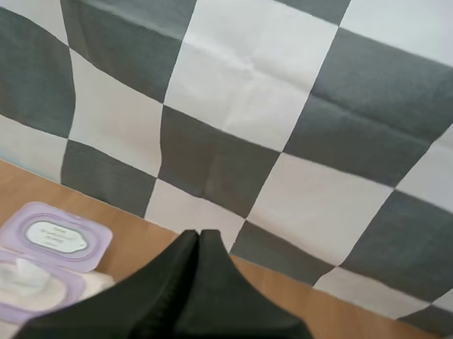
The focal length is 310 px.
- longest dimension the lilac lid at pixel (65, 240)
Give it in millimetres. Leave out the unit.
= 115
- What's the z-distance of the lilac lid at pixel (65, 240) from the camera? Give it in millimetres. Leave out the unit.
= 371
